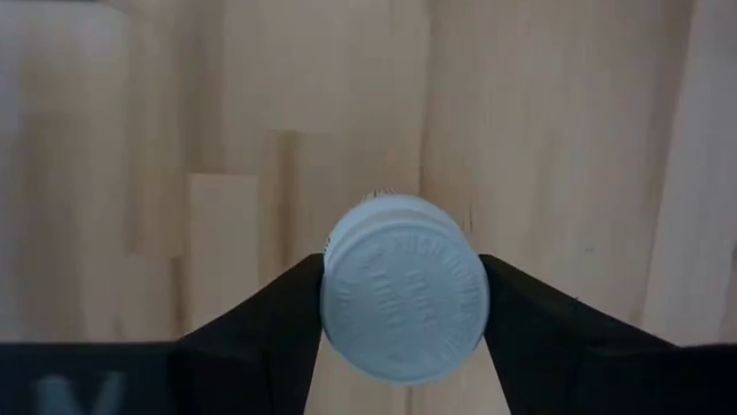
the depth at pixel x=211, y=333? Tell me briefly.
The camera sees pixel x=211, y=333 at a depth of 6.2 cm.

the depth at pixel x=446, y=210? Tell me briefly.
The camera sees pixel x=446, y=210 at a depth of 21.8 cm.

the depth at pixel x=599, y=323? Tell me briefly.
The camera sees pixel x=599, y=323 at a depth of 6.7 cm.

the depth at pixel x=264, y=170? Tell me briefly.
The camera sees pixel x=264, y=170 at a depth of 21.5 cm.

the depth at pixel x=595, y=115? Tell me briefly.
The camera sees pixel x=595, y=115 at a depth of 20.8 cm.

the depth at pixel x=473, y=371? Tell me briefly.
The camera sees pixel x=473, y=371 at a depth of 23.3 cm.

